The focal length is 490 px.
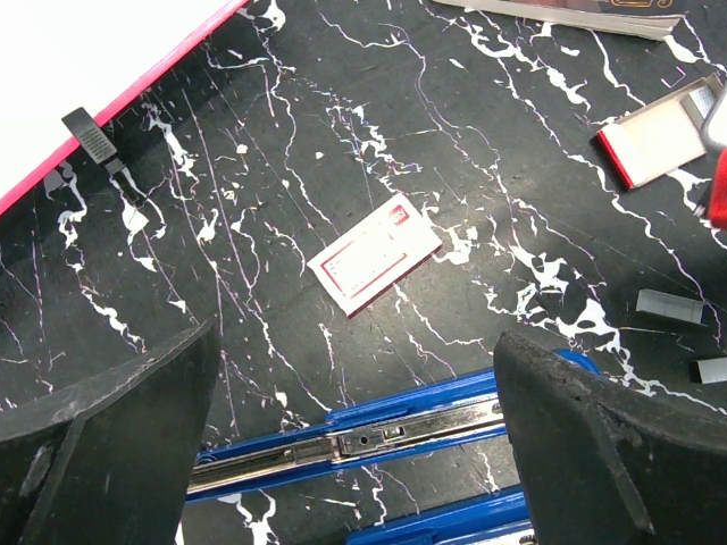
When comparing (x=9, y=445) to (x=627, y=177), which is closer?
(x=9, y=445)

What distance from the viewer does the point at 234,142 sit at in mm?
306

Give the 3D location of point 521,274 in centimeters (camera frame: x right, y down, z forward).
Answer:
(9.1, 0.1, 28.3)

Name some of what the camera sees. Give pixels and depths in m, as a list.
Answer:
- small box (374,252): 0.279 m
- whiteboard (1,91): 0.244 m
- stapler (365,437): 0.250 m

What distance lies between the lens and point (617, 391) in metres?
0.095

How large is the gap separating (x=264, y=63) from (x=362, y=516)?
27.9 cm

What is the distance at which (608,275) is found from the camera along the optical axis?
280 millimetres

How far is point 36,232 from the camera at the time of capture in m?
0.306

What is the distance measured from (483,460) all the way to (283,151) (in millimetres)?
215

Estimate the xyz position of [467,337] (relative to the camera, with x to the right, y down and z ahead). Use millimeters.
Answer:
(59, 37, 280)

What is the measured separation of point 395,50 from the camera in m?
0.308

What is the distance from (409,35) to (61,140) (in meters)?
0.211

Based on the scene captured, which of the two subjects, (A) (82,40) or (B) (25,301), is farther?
(B) (25,301)

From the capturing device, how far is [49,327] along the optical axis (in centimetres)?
29.7

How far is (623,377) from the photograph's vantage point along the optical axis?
0.890 ft

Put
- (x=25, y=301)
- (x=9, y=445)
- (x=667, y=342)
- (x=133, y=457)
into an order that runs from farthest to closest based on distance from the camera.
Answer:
(x=25, y=301), (x=667, y=342), (x=133, y=457), (x=9, y=445)

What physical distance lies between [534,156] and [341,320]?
150mm

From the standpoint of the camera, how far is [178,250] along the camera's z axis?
0.298 m
